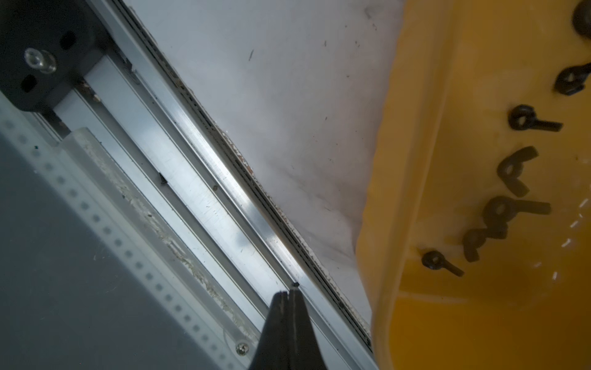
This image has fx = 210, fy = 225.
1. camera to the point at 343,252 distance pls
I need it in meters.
It's about 0.146 m away.
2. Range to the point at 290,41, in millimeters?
That's 121 mm.
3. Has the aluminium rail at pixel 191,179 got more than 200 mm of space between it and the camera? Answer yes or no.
No.
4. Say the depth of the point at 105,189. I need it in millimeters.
I'd estimate 139 mm.
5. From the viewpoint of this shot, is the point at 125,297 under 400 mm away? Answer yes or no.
Yes.
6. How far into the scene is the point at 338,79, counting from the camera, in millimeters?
124 mm, roughly.
